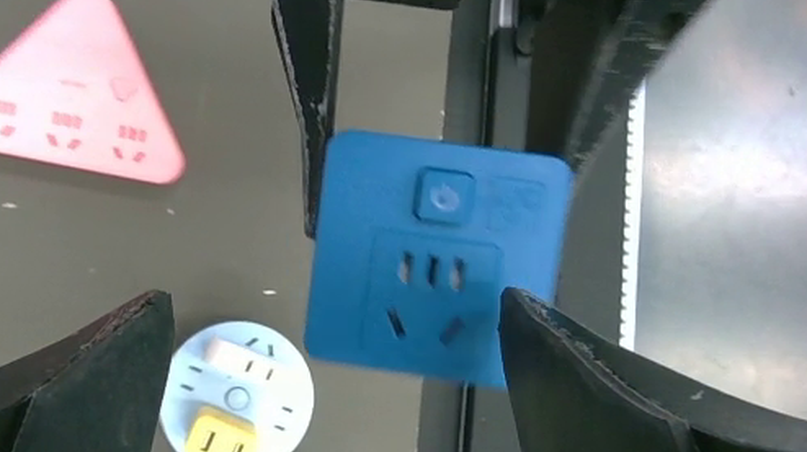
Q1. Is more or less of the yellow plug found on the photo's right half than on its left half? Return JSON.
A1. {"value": "less"}

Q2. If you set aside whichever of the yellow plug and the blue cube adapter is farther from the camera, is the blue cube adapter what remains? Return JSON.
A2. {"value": "yes"}

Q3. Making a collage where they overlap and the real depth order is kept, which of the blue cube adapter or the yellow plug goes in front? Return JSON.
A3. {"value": "the blue cube adapter"}

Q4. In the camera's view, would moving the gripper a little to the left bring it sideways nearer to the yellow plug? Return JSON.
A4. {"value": "yes"}

